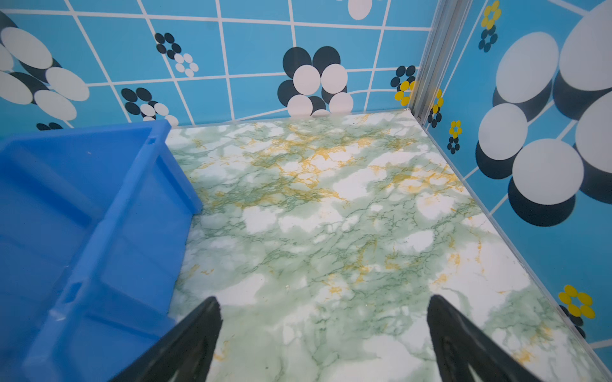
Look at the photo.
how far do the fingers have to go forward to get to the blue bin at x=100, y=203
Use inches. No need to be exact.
7 inches
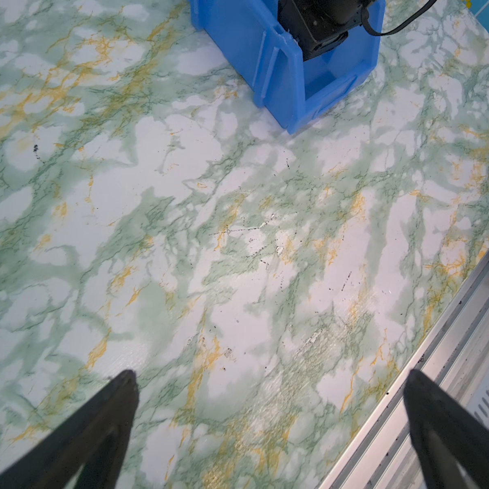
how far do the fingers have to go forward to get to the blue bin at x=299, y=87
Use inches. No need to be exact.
11 inches
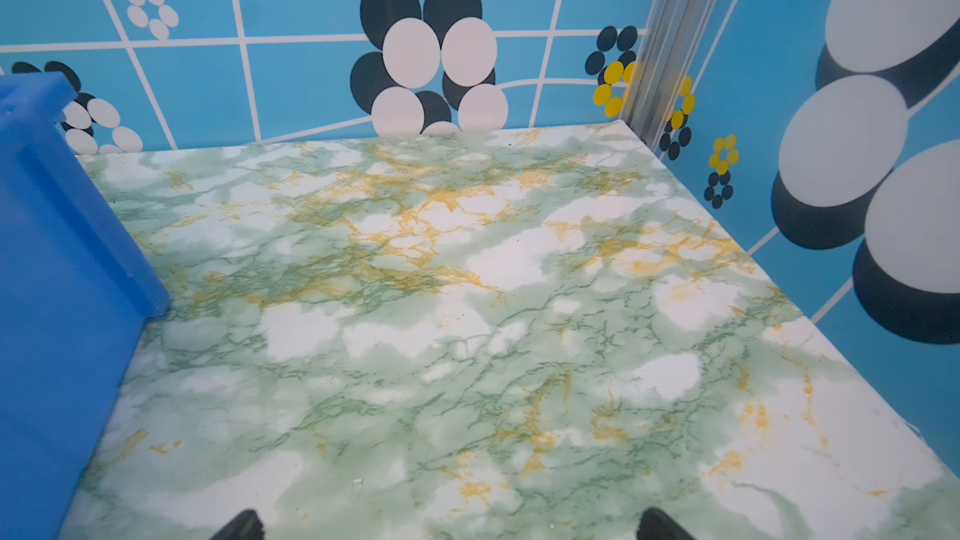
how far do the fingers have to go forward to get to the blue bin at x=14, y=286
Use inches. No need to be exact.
3 inches
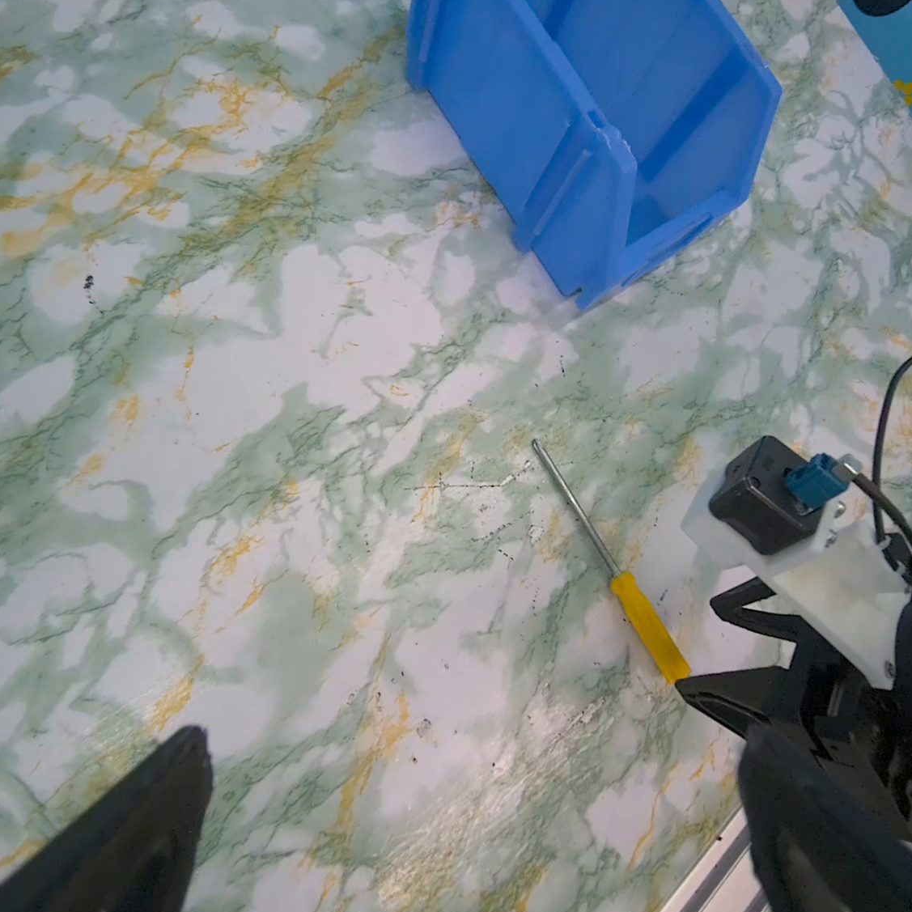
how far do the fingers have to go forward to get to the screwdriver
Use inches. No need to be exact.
8 inches
